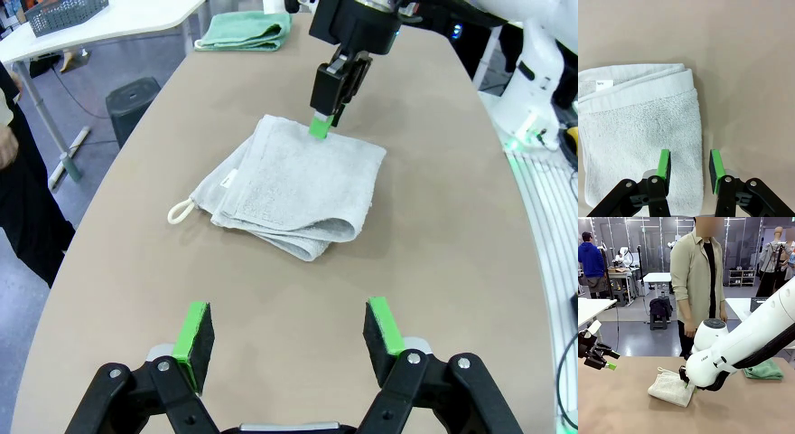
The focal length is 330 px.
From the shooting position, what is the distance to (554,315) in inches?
16.83

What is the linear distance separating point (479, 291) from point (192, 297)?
31.1 centimetres

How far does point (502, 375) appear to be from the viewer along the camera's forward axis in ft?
0.865

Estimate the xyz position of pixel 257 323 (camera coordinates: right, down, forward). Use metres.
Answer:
(-0.029, 0.096, 0.306)

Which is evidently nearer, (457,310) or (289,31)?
(457,310)

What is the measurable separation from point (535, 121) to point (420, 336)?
66.5 centimetres

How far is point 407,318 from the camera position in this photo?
306mm

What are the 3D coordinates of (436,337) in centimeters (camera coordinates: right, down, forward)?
(15.0, 11.5, 29.3)

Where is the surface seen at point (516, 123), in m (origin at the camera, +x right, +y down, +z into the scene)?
(0.562, -0.243, 0.638)

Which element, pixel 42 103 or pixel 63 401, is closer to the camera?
pixel 63 401

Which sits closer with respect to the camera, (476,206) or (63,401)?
(63,401)

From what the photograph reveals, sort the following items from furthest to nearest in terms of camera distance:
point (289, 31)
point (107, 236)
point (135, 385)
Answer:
point (289, 31) → point (107, 236) → point (135, 385)

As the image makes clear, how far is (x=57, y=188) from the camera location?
1570mm

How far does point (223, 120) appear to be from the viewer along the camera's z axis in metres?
0.472

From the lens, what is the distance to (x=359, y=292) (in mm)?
323

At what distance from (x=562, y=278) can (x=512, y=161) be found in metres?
0.302

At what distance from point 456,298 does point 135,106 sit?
1.405 metres

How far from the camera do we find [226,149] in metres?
0.439

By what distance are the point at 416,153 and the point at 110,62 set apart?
2.939 meters

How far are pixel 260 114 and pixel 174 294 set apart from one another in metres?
0.298

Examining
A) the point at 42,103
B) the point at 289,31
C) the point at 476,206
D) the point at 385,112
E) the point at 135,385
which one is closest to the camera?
the point at 135,385

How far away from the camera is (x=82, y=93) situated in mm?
2108

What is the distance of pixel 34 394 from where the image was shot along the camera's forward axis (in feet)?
0.798
